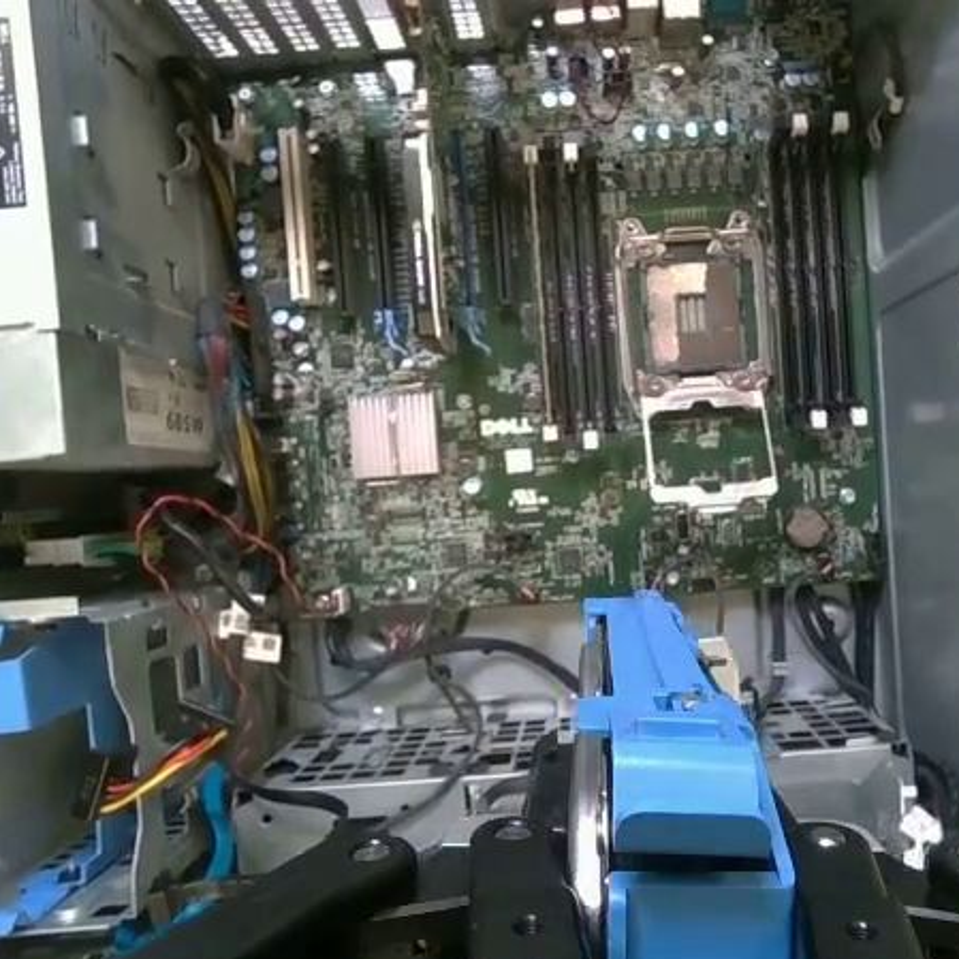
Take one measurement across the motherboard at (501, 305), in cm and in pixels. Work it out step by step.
Physical span ≈ 31.6 cm
Endpoints: (259, 320), (864, 283)
Span in pixels = sqrt((864 - 259)^2 + (320 - 283)^2) = 606 px
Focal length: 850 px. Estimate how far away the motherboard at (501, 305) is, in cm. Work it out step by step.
Depth = focal length * physical span / span in pixels = 850 * 31.6 / 606 = 44.3 cm
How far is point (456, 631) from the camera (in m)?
0.452
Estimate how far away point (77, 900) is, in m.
0.327
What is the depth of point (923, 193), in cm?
37.5
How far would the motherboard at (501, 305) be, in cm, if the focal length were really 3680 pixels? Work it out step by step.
Depth = focal length * physical span / span in pixels = 3680 * 31.6 / 606 = 191.9 cm
